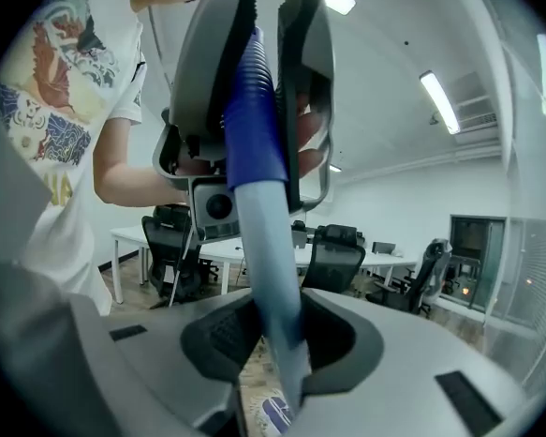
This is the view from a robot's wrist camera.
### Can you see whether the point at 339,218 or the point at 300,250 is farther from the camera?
the point at 339,218

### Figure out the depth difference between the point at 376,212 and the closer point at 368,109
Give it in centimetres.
133 cm

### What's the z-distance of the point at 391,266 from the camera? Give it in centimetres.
196 cm

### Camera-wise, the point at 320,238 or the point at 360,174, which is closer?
the point at 320,238

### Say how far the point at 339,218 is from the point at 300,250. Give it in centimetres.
358 cm

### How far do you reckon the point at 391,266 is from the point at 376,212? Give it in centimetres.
205 cm

